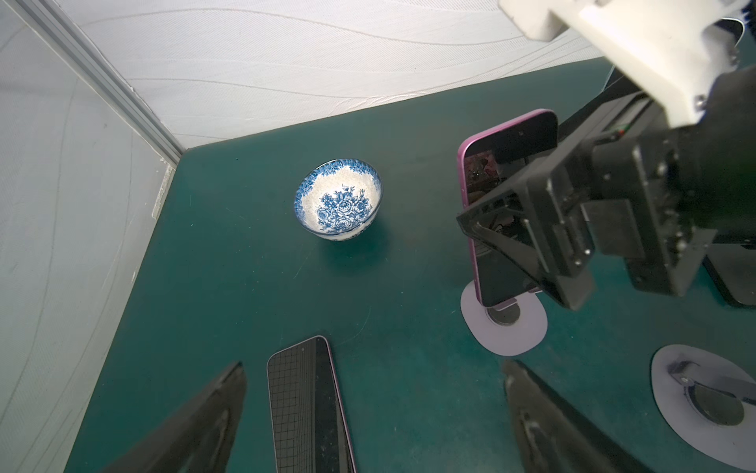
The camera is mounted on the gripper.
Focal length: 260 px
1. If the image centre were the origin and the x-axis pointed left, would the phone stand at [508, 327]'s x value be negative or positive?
Negative.
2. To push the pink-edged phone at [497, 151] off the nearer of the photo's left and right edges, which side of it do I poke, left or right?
Left.
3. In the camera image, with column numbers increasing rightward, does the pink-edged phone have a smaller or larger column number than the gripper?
Larger.
